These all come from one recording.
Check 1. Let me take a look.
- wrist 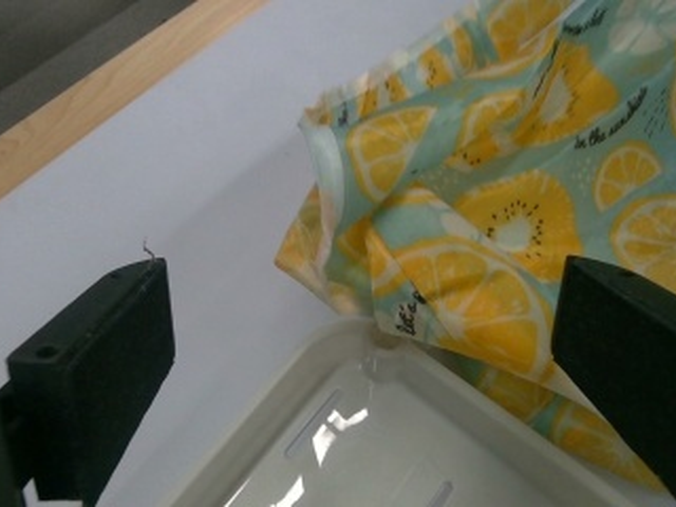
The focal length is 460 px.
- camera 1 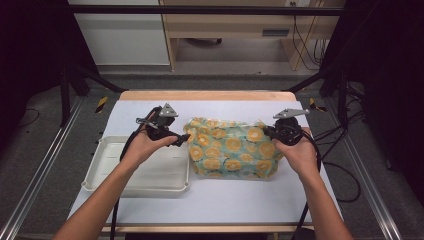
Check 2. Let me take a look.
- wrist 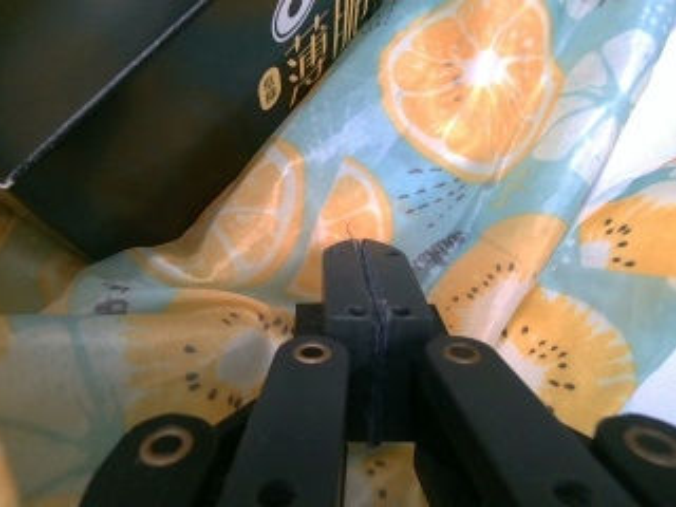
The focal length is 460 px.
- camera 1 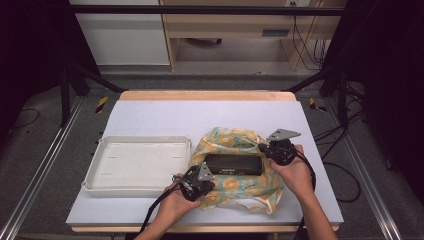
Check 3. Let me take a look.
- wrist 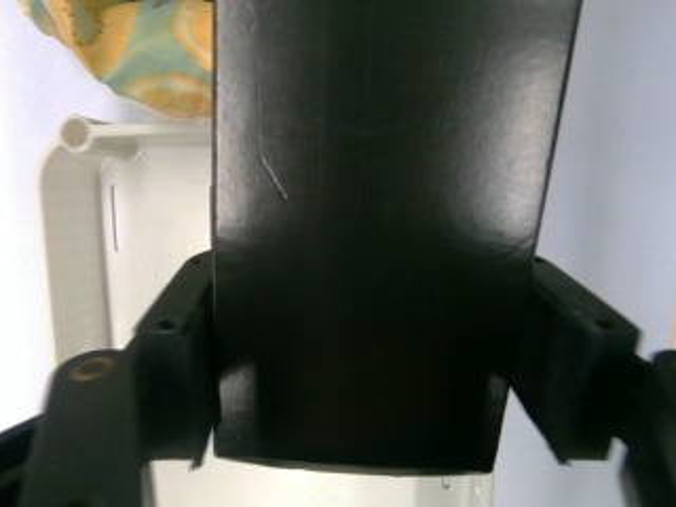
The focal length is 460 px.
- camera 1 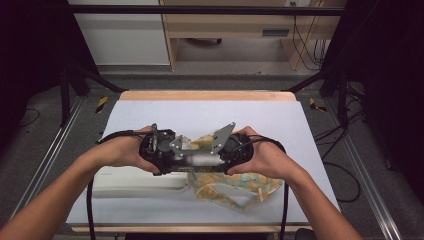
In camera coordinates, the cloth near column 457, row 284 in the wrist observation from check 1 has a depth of 149 mm.
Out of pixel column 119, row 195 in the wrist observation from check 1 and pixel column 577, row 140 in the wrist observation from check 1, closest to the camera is pixel column 577, row 140 in the wrist observation from check 1.
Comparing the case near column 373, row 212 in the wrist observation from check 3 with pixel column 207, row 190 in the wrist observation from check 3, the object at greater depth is pixel column 207, row 190 in the wrist observation from check 3.
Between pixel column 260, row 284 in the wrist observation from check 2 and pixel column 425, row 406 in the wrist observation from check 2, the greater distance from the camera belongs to pixel column 260, row 284 in the wrist observation from check 2.
